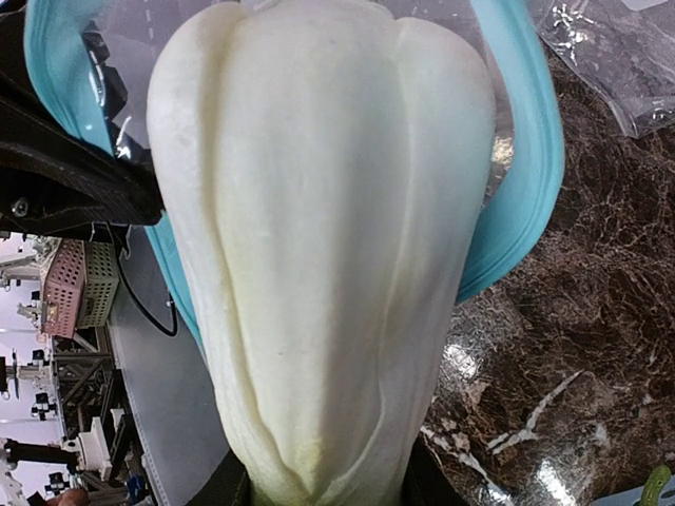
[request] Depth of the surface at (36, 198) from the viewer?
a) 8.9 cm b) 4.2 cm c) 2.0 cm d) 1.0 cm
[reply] a
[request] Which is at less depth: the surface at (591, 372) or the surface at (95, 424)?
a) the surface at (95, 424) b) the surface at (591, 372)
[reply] b
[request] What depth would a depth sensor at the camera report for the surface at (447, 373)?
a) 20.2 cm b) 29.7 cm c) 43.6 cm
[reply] a
